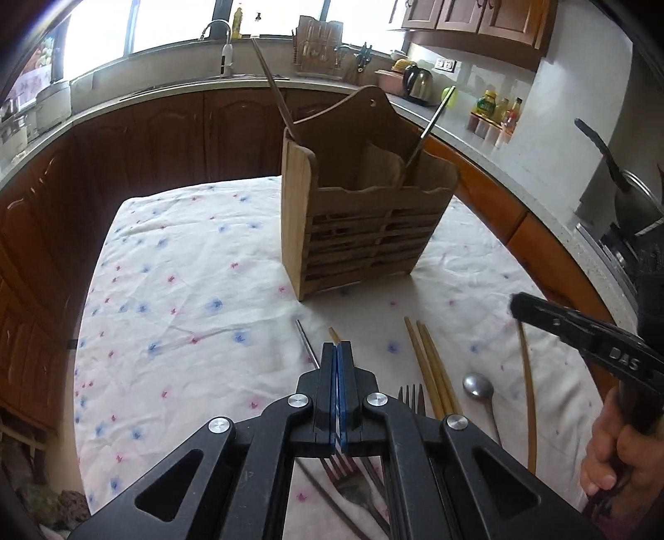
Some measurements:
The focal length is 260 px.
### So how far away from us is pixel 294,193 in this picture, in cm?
20.9 cm.

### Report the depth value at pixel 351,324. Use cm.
26.4 cm.

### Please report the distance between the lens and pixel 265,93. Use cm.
86.4 cm.

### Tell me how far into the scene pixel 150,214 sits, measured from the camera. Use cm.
32.8 cm.

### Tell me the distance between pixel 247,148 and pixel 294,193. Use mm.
1051 mm.

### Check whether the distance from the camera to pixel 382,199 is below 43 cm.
Yep.

